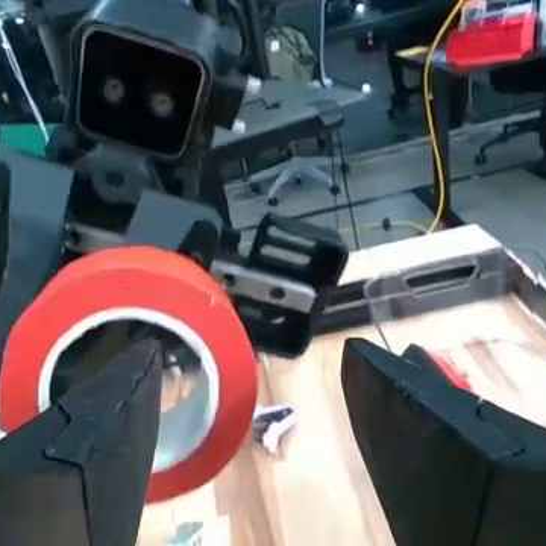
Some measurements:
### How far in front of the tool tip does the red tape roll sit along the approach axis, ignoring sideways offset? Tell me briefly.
Approx. 0.006 m.

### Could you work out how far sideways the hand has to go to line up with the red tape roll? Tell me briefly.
About 0.029 m left, I think.

